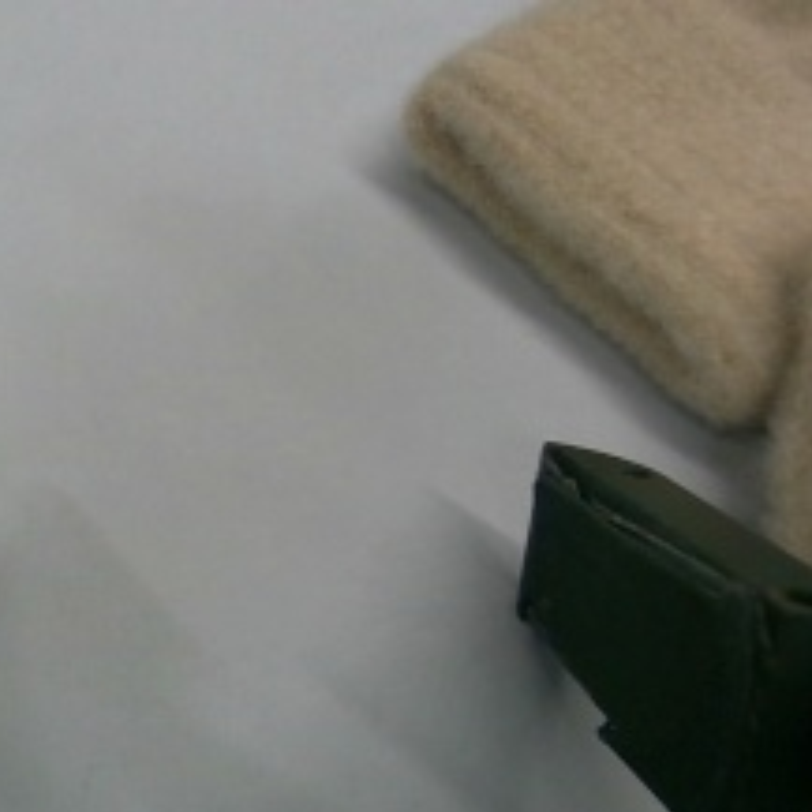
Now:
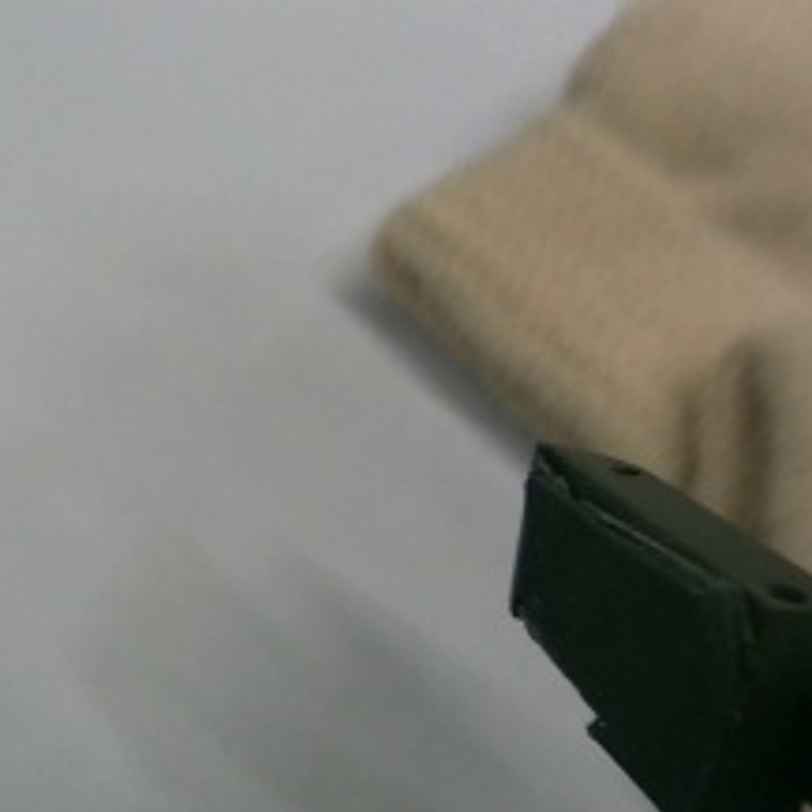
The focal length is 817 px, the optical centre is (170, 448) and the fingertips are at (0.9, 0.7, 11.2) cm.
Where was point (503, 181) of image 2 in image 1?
[563, 27]
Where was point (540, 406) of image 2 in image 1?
[606, 281]
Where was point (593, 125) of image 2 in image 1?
out of view
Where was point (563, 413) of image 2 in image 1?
[633, 288]
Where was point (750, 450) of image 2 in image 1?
out of view
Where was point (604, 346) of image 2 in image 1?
[685, 209]
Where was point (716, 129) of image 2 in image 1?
out of view
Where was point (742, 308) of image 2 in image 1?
out of view
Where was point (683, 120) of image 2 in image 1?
out of view
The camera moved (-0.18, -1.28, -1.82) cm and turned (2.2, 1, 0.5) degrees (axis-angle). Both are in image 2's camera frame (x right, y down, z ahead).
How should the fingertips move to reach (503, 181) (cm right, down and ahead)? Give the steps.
Match in image 1: (563, 27)
Lens distortion: small
Without the rotation = (563, 27) rotated by (-2.2, -1, -0.5) degrees = (535, 66)
Parallax in y = 66 - 181 = -115 px
Pixels from centre = 66 - 448 = -382 px
Depth = (focal length · move down - pixels from centre · move ahead) / parallax = (817 · (-1.28) - (-382) · (-1.82)) / (-115) = (-1045.76 - 695.24) / (-115) = -1741 / (-115) = 15.1 cm
Right of the camera = (x - centre x) · depth / focal length = (503 - 170) · 15.1 / 817 = 6.2 cm
Down from the camera = (y - centre y) · depth / focal length = (181 - 448) · 15.1 / 817 = -4.9 cm
Offset = (right, down, depth) - fingertips = (6.2, -4.9, 15.1) - (0.9, 0.7, 11.2) = (5.3, -5.6, 3.9) cm
Would the fingertips close on that exact spot? no
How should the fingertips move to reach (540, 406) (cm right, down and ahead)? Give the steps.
Match in image 1: (606, 281)
Lens distortion: small
Without the rotation = (606, 281) rotated by (-2.2, -1, -0.5) degrees = (584, 311)
Parallax in y = 311 - 406 = -95 px
Pixels from centre = 311 - 448 = -137 px
Depth = (focal length · move down - pixels from centre · move ahead) / parallax = (817 · (-1.28) - (-137) · (-1.82)) / (-95) = (-1045.76 - 249.34) / (-95) = -1295.1 / (-95) = 13.6 cm
Right of the camera = (x - centre x) · depth / focal length = (540 - 170) · 13.6 / 817 = 6.2 cm
Down from the camera = (y - centre y) · depth / focal length = (406 - 448) · 13.6 / 817 = -0.7 cm
Offset = (right, down, depth) - fingertips = (6.2, -0.7, 13.6) - (0.9, 0.7, 11.2) = (5.3, -1.4, 2.4) cm
Would the fingertips close on that exact spot? no
